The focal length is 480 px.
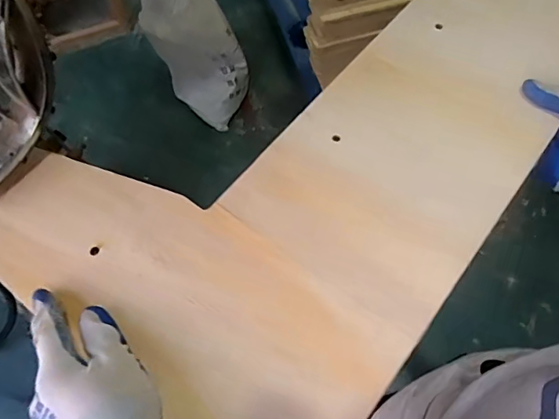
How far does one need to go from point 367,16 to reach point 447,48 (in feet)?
1.971

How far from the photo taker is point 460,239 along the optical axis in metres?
0.420

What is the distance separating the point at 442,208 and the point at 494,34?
0.239 meters

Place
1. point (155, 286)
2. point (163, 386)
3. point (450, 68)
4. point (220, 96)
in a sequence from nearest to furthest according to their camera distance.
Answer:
1. point (163, 386)
2. point (155, 286)
3. point (450, 68)
4. point (220, 96)

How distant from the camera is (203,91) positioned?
168.7 cm

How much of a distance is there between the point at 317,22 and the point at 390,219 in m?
0.762

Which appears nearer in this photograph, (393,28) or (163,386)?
(163,386)

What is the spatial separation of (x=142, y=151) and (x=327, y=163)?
4.514 feet

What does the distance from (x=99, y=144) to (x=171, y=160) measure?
0.245 m

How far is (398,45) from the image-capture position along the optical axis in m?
0.533

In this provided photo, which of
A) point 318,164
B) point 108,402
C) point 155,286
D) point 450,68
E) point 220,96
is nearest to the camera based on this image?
point 108,402

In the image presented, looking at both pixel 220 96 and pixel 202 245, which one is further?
pixel 220 96

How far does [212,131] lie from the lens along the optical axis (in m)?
1.710

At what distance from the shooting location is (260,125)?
1701 mm

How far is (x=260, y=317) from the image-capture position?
0.402 metres

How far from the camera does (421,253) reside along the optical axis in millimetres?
417

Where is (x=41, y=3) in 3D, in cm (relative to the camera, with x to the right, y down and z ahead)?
(-85.3, -74.5, 181.1)

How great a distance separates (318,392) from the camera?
1.210ft

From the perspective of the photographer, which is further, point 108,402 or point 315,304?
point 315,304

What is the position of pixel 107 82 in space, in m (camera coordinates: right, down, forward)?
(-0.597, -0.442, 1.727)

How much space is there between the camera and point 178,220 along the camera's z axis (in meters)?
0.447

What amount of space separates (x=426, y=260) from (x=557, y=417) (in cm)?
15.6

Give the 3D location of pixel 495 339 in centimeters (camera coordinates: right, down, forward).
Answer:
(64.6, 38.7, 136.9)
